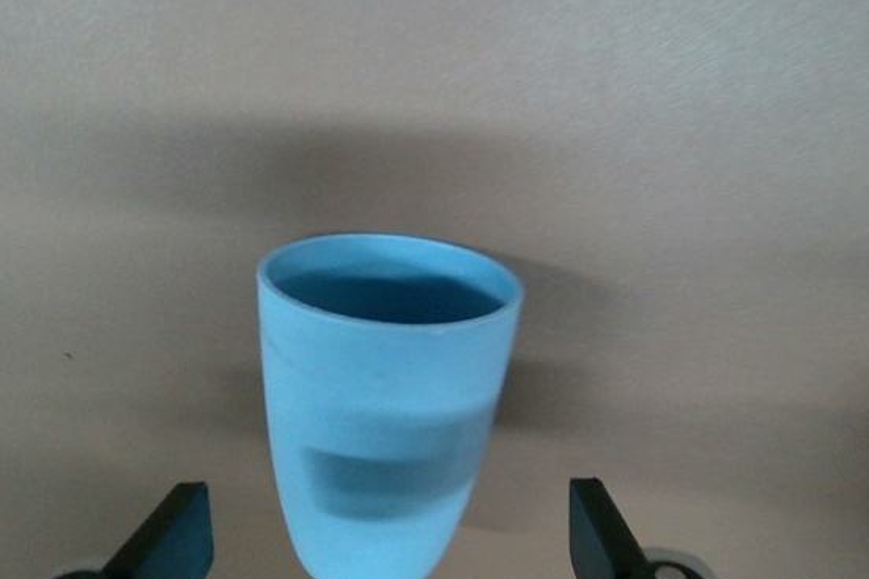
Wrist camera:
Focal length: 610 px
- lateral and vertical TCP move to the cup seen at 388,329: Left: 0 centimeters, up: 5 centimeters
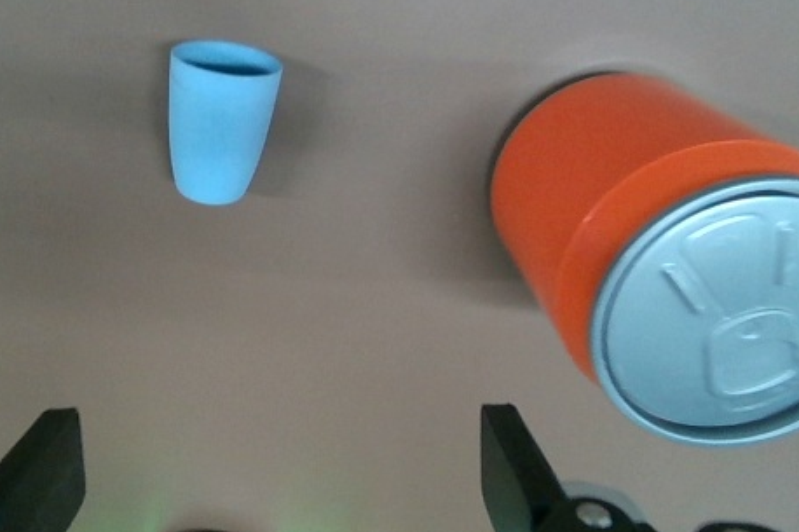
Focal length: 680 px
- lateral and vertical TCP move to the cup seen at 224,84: Left: 6 centimeters, up: 8 centimeters
